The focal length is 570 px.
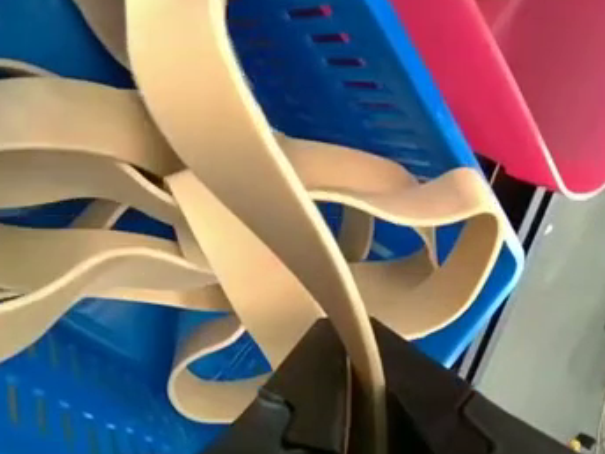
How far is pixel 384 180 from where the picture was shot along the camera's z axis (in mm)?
144

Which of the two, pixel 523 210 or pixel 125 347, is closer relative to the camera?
pixel 125 347

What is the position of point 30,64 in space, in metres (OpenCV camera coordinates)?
(-0.062, -0.037, 0.128)

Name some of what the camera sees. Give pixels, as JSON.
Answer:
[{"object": "tan band", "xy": [234, 199]}]

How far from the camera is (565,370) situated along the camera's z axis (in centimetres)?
221.9

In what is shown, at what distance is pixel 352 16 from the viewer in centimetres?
11.4

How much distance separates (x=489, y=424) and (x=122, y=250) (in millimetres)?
89

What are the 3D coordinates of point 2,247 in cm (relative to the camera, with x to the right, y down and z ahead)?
(-6.7, 0.4, 12.4)

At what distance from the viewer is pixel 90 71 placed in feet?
0.45

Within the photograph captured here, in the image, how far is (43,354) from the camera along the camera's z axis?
139 millimetres

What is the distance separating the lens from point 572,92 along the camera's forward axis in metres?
0.19

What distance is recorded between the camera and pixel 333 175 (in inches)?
5.46

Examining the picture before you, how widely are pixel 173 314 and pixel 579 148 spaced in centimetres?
13.4

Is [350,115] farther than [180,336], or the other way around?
[180,336]

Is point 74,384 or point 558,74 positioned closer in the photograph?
point 74,384

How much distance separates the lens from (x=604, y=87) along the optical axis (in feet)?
0.59

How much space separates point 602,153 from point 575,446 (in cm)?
279.1

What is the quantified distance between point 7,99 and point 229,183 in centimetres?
4.9
